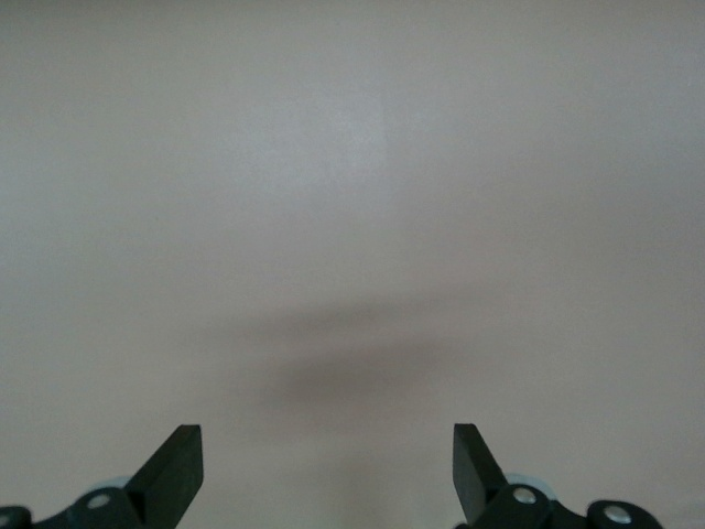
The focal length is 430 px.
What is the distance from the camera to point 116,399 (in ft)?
1.979

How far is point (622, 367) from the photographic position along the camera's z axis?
615 millimetres

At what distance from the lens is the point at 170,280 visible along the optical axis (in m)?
0.581

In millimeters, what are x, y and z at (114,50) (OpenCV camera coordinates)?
(-306, -277, 534)

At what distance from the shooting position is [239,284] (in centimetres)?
58.4

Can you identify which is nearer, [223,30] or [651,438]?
[223,30]

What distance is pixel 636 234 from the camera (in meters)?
0.587

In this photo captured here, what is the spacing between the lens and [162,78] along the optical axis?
1.776 feet

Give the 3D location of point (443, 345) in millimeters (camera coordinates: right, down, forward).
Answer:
(124, 108, 603)

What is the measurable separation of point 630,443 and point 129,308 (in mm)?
754

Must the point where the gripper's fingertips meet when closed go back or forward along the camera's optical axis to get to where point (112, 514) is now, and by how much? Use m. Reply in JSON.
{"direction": "back", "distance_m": 0.065}

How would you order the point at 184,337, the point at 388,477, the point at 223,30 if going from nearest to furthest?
1. the point at 223,30
2. the point at 184,337
3. the point at 388,477

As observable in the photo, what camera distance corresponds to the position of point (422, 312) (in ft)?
1.954

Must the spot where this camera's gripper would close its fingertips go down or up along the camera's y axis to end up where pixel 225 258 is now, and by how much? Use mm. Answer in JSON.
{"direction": "up", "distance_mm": 77}

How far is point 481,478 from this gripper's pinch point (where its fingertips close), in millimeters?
67

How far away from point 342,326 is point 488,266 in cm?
21.9

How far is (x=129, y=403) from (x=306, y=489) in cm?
28.6

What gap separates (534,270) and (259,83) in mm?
445

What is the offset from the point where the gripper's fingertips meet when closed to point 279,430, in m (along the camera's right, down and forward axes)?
(-0.101, 0.171, 0.452)

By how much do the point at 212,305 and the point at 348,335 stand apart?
0.633 feet

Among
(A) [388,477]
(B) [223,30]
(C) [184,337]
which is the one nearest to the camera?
(B) [223,30]

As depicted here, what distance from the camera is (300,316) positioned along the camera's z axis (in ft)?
1.945

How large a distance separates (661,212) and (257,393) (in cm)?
61.8

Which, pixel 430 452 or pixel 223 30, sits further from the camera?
pixel 430 452

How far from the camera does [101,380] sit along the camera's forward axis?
1.964ft

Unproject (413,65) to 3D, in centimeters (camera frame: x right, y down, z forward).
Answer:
(7.4, -26.2, 54.7)

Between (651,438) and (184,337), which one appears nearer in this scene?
(184,337)
